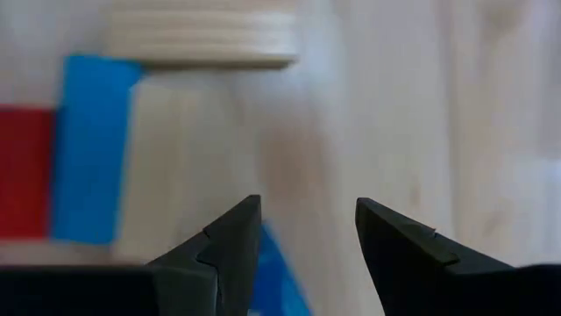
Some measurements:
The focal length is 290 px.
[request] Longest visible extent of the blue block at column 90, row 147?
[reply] ~3.0 inches
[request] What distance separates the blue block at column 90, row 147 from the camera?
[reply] ~4.4 inches
